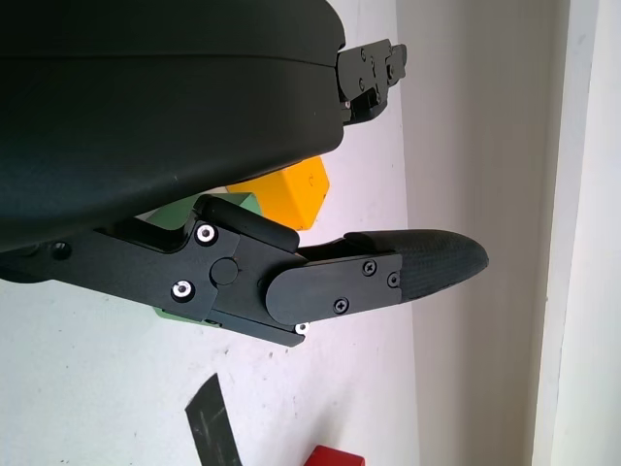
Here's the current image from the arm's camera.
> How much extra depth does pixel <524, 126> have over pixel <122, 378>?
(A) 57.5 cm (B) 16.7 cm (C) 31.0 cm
(C) 31.0 cm
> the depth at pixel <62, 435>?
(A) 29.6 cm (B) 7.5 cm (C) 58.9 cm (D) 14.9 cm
(D) 14.9 cm
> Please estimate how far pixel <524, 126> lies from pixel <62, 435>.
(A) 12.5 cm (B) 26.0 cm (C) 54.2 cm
(C) 54.2 cm
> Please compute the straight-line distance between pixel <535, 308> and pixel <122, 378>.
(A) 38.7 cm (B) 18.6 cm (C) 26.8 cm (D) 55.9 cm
(D) 55.9 cm
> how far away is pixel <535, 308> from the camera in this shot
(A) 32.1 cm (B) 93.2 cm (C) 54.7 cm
(C) 54.7 cm
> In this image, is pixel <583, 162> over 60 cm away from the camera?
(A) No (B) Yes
(A) No
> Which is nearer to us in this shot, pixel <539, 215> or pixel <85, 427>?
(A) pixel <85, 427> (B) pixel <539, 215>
(A) pixel <85, 427>
